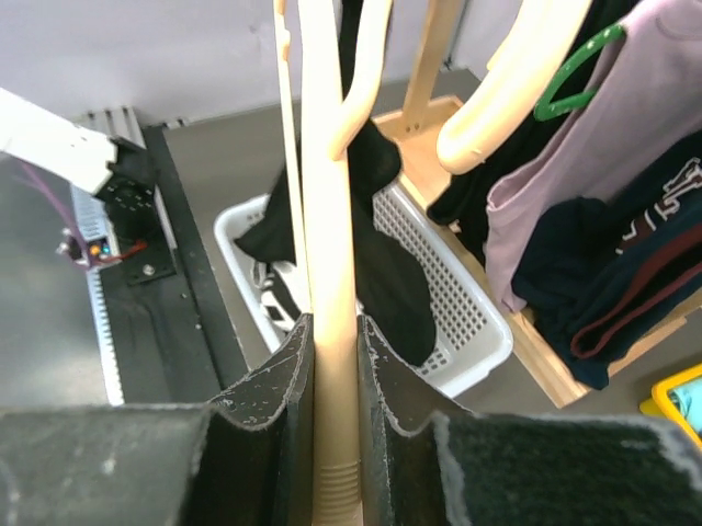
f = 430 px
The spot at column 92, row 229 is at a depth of 661 mm.
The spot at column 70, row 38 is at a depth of 696 mm.
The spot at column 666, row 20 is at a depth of 298 mm.
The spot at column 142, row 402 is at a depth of 526 mm.
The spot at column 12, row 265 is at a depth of 609 mm.
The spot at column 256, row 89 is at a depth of 918 mm.
